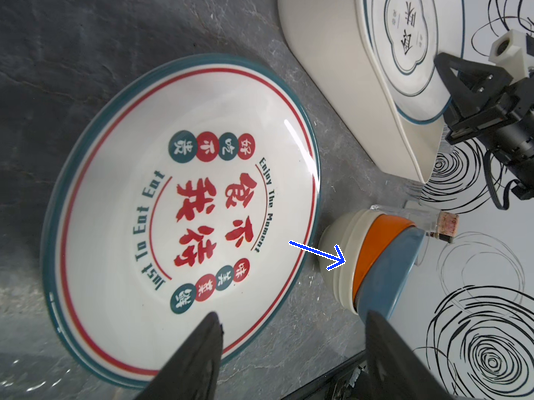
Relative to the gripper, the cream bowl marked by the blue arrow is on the right.
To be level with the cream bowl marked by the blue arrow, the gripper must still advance 5.4 inches.
